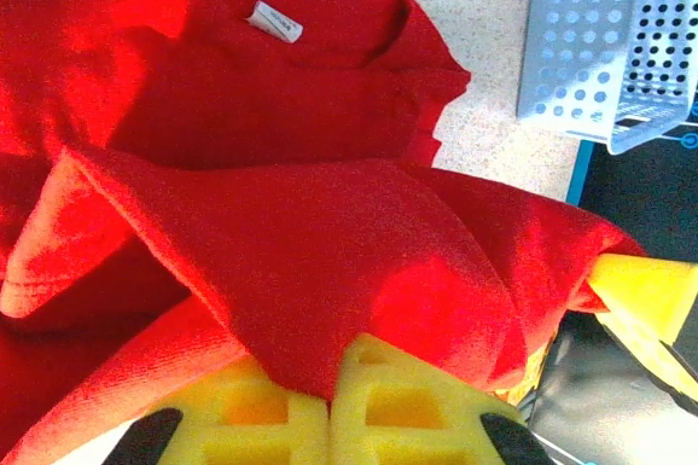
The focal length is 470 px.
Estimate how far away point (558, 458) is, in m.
0.626
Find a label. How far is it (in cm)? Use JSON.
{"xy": [275, 22], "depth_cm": 21.5}
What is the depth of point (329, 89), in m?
0.255
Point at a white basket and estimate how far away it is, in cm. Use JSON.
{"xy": [612, 19], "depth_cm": 34.3}
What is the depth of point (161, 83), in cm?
19.0
